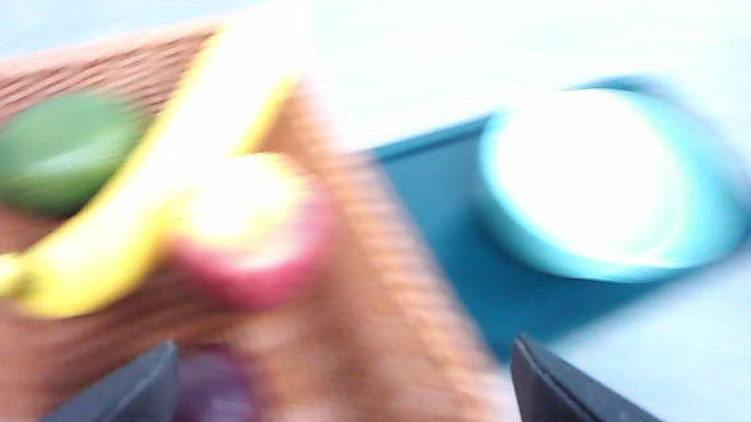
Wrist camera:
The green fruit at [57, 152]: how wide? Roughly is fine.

7 cm, roughly.

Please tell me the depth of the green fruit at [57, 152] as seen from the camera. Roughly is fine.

The depth is 29 cm.

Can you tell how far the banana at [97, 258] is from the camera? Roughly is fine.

It's 26 cm away.

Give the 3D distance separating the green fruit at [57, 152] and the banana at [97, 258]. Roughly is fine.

About 7 cm apart.

